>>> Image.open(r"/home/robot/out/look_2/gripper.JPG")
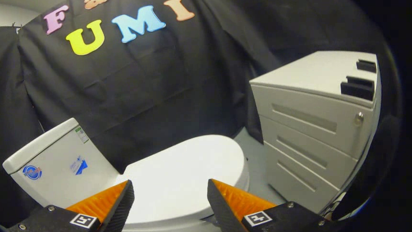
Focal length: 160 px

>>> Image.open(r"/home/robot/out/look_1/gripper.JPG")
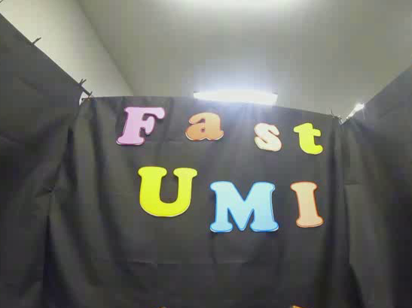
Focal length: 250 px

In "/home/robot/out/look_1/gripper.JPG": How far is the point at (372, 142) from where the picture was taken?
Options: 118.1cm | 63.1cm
118.1cm
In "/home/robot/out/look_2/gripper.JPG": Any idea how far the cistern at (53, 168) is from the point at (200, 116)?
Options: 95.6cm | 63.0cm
95.6cm
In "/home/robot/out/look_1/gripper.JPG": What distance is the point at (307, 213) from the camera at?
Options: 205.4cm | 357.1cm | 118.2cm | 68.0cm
118.2cm
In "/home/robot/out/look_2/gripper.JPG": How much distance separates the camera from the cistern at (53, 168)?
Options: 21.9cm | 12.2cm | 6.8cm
21.9cm
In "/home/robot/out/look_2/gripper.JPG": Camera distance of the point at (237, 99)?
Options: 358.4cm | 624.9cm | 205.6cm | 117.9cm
117.9cm
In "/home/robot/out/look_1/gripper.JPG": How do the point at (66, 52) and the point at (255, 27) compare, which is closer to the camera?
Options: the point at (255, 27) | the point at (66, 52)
the point at (66, 52)
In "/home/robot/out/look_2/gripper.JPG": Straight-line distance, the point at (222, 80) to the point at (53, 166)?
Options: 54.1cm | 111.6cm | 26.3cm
111.6cm
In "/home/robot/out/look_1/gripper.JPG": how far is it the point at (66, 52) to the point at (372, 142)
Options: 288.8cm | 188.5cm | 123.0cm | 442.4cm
288.8cm
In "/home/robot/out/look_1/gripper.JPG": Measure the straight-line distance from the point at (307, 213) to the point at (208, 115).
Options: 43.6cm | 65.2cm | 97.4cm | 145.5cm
97.4cm
